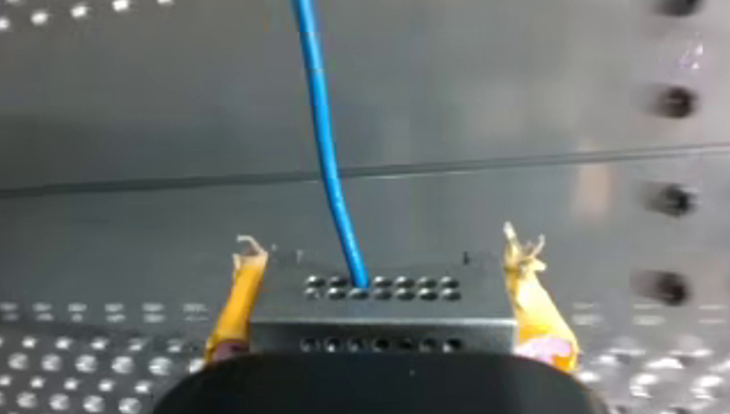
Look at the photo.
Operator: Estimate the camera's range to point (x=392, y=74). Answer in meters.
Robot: 0.24 m
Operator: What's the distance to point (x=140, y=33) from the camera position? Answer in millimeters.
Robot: 271 mm
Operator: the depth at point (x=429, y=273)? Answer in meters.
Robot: 0.12 m
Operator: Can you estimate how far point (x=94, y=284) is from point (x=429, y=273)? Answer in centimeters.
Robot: 23 cm
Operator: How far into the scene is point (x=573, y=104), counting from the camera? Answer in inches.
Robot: 9 in
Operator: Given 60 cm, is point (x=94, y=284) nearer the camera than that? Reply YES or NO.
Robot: YES
